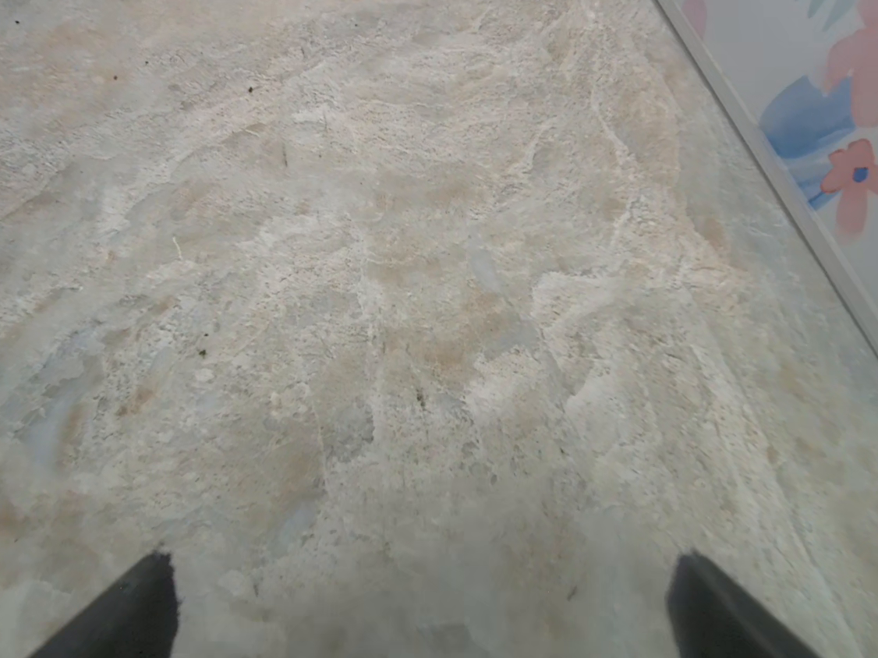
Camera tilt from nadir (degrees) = 28
